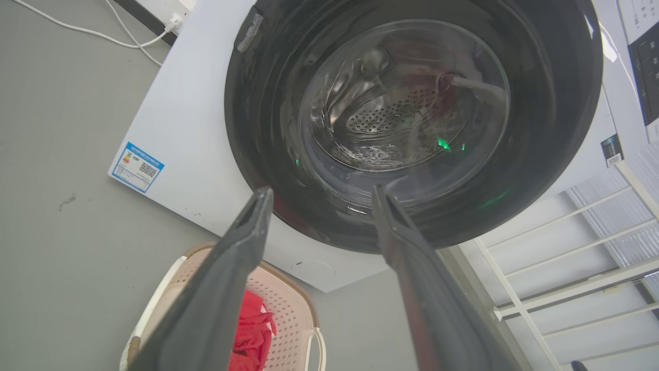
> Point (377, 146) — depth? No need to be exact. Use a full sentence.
From the lens, point (377, 146) is about 47cm away.
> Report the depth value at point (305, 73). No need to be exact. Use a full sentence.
In camera coordinates, point (305, 73) has a depth of 33cm.
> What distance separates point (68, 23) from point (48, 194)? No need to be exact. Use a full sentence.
Between point (68, 23) and point (48, 194), the distance is 54cm.
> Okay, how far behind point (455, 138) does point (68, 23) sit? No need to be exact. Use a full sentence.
The depth of point (68, 23) exceeds that of point (455, 138) by 21cm.
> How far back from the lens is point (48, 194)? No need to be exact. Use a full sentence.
From where the picture was taken, point (48, 194) is about 43cm away.
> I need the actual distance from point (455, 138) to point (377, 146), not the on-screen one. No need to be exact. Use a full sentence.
The direct distance between point (455, 138) and point (377, 146) works out to 13cm.
